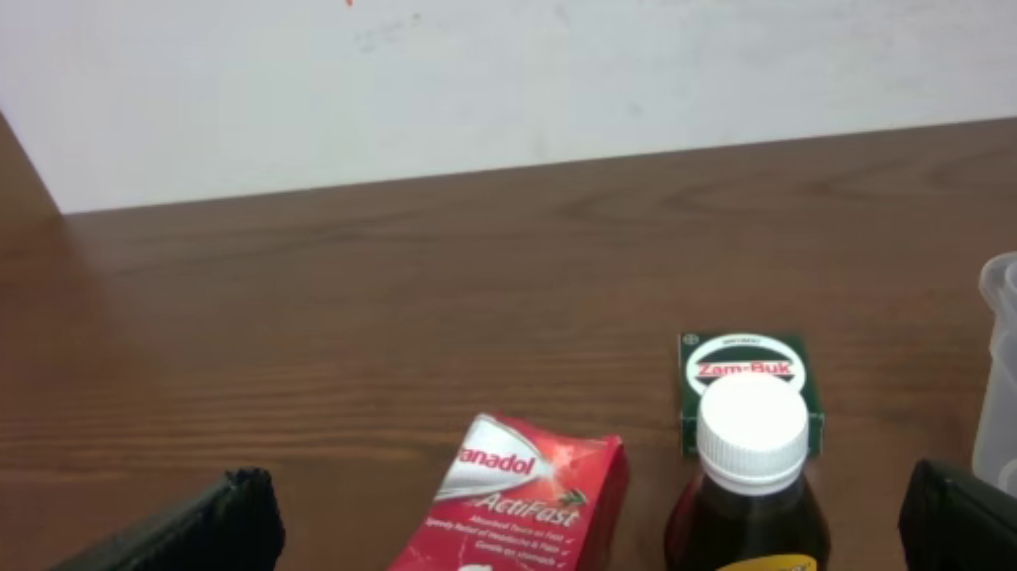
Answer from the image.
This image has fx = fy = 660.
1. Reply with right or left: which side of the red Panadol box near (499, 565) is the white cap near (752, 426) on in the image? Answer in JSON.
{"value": "right"}
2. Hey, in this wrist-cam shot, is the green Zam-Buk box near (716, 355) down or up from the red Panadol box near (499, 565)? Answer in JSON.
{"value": "up"}
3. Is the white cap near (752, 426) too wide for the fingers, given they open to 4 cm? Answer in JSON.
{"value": false}
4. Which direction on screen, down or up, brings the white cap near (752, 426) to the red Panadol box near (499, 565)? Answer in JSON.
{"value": "down"}
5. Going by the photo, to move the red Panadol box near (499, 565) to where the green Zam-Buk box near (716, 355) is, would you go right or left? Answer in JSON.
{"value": "right"}
